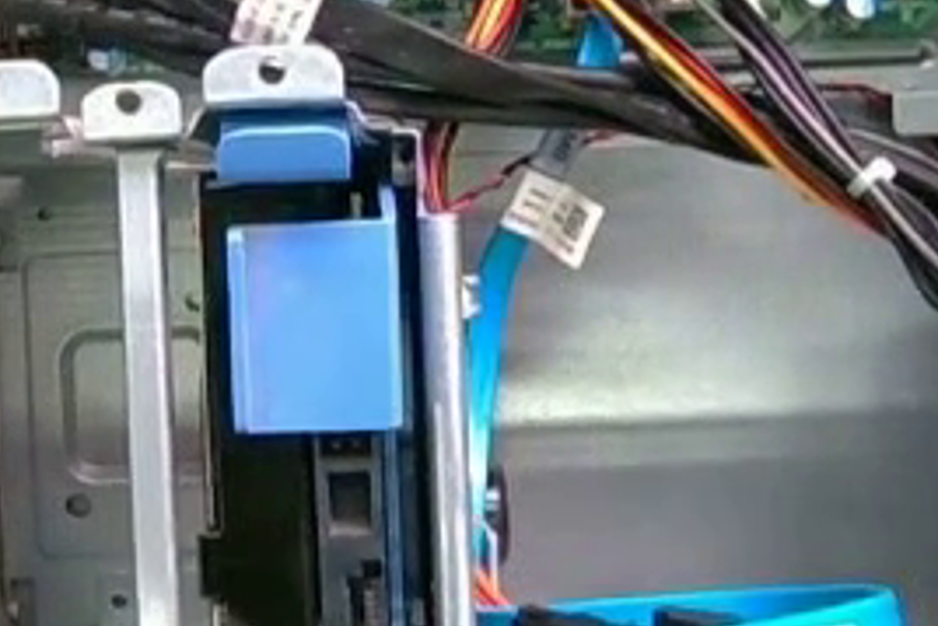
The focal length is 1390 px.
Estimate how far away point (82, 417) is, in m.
0.327
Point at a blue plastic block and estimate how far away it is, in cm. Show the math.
Location: (313, 285)
Opposite edges: (313, 223), (319, 430)
Span in the image = √((319 − 313)² + (430 − 223)²) = 207 px
Real span ≈ 2.6 cm
Depth = focal length × real span / span in the image = 1390 × 2.6 / 207 = 17.5 cm
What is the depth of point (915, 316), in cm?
32.4
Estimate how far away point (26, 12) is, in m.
0.269
